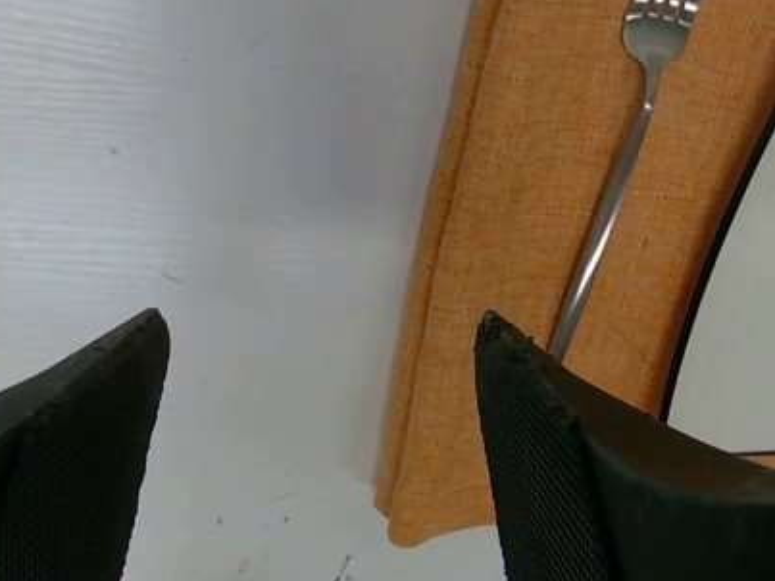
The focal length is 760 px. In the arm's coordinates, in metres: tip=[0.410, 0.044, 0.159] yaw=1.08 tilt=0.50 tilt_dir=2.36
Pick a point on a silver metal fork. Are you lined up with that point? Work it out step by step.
Silver metal fork: pixel (660, 18)
Spot straight below the gripper: (271, 130)
Gap right in the picture ≈ 0.141 m
Gap up in the picture ≈ 0.041 m
Picture right, in the arm's axes = (cos(yaw), sin(yaw)) = (cos(1.08), sin(1.08)) = (0.471, 0.882)
Picture up, in the arm's axes = (-sin(yaw), cos(yaw)) = (-0.882, 0.471)
Move = gap right × picture right + gap up × picture up = 0.141 × (0.471, 0.882) + 0.041 × (-0.882, 0.471) = (0.030, 0.144) m
New position = tip + move = (0.410, 0.044) + (0.030, 0.144) = (0.440, 0.188) m
Distance to move = √(0.030² + 0.144²) = 0.147 m
Lined up (within 0.02 m)? 0.147 ≥ 0.02, so no
